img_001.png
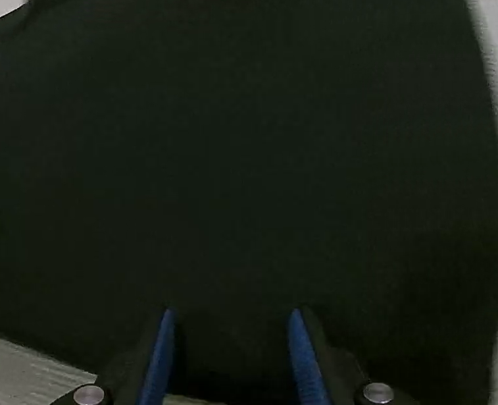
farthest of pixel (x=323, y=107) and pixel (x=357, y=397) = pixel (x=323, y=107)
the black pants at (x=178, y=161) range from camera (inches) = 6.3
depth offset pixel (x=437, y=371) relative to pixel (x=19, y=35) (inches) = -4.3
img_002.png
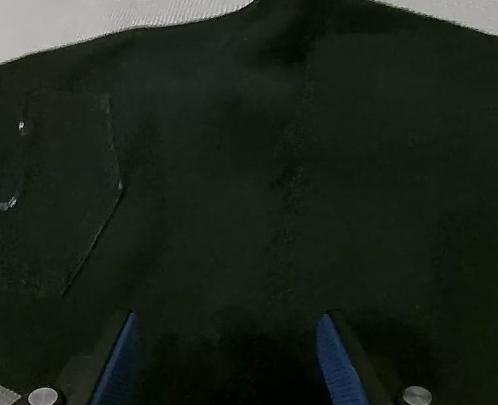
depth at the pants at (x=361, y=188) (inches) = 6.3
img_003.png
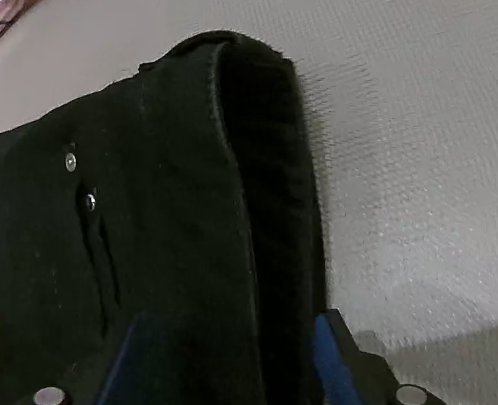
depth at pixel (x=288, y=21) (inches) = 8.6
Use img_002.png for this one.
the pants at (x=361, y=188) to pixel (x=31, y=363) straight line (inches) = 6.9
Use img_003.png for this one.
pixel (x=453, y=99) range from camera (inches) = 6.2
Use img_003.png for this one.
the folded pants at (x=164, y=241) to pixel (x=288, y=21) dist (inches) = 5.8
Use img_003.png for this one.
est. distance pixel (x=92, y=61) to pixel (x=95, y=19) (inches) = 2.4
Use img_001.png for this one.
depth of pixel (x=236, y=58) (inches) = 6.9
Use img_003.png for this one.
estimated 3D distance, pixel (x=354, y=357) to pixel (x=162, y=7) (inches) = 11.3
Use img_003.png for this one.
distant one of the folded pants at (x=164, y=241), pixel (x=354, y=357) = folded pants at (x=164, y=241)
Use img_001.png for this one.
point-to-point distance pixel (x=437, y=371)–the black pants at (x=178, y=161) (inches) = 4.8
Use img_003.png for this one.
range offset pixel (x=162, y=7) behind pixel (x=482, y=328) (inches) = 6.3
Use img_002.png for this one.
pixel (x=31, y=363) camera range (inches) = 6.6
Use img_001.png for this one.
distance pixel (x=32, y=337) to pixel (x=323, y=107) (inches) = 6.0
